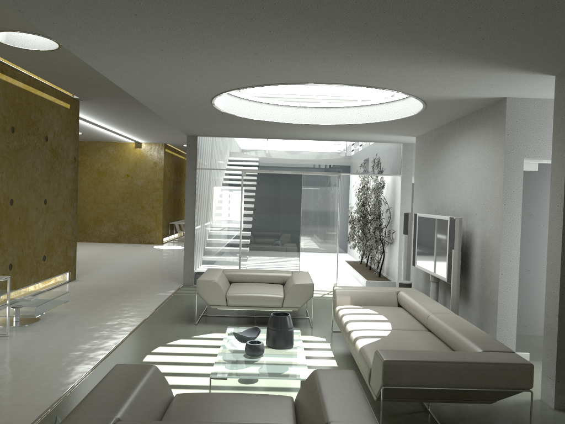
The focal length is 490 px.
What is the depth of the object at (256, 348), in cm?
441.6
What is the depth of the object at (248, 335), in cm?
479.9
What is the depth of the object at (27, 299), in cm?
589.8
